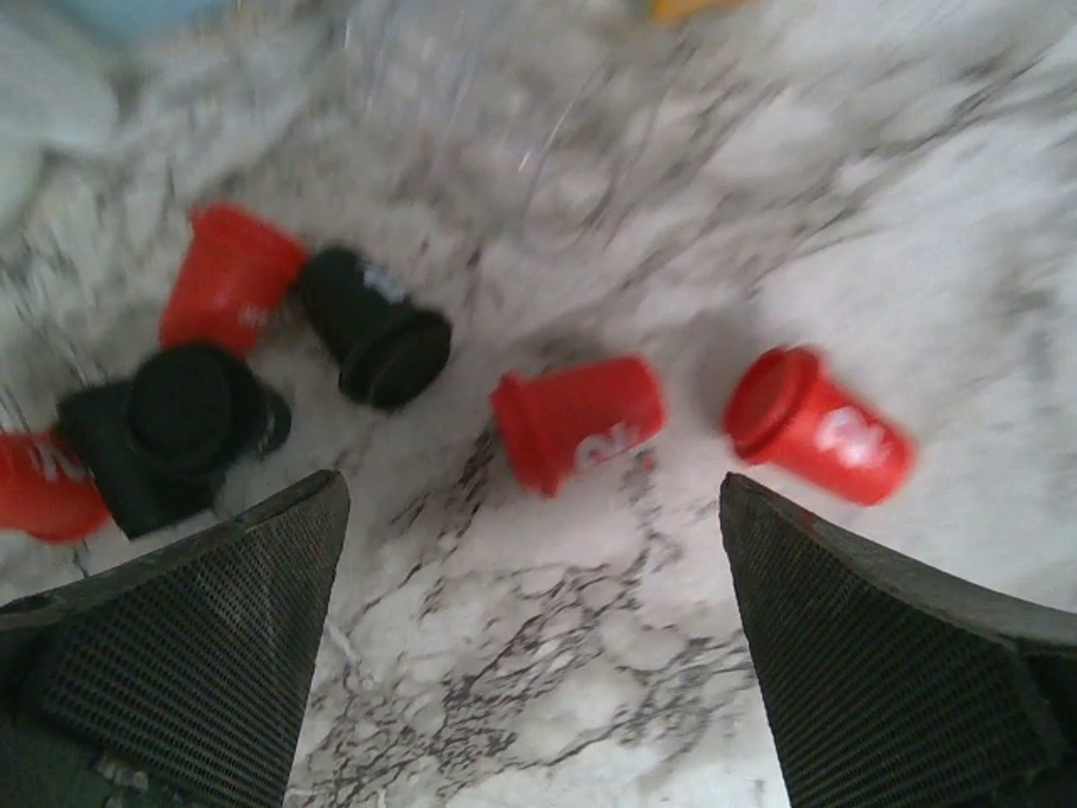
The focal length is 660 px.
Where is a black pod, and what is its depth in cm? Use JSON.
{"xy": [391, 345], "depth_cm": 17.4}
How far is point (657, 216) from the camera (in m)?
0.21
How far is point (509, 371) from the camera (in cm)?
20.4
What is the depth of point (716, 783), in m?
0.19
